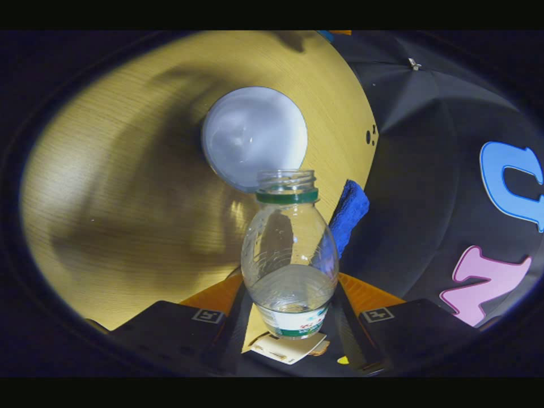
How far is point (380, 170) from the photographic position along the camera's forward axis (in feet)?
1.443

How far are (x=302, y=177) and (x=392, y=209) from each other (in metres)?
0.421

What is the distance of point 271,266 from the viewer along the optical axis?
96 mm

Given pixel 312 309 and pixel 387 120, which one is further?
pixel 387 120

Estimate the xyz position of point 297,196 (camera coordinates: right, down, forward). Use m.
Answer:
(0.013, -0.005, 0.092)

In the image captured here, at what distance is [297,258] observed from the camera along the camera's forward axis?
9.3cm

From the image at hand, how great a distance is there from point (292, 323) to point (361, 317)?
0.194 feet

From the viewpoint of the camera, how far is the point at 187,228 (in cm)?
13.6

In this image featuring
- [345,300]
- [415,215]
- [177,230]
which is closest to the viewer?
[345,300]

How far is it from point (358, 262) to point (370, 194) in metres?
0.226

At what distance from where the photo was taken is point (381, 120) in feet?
1.386

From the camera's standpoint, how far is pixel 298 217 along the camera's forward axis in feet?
0.314

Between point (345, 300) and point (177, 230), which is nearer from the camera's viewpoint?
point (345, 300)

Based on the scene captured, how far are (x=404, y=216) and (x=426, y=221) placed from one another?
0.071 m

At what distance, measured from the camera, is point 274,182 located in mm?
95

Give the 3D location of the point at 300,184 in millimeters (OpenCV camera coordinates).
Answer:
(16, -12, 94)

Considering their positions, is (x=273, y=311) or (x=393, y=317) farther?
(x=273, y=311)

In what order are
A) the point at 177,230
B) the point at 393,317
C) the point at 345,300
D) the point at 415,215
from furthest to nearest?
the point at 415,215, the point at 177,230, the point at 345,300, the point at 393,317

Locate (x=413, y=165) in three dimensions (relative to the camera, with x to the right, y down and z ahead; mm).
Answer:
(413, -145, 358)

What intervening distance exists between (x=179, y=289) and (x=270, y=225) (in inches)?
5.36

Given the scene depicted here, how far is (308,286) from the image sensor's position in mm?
93

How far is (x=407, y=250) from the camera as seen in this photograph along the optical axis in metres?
0.308

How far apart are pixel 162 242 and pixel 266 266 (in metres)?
0.095
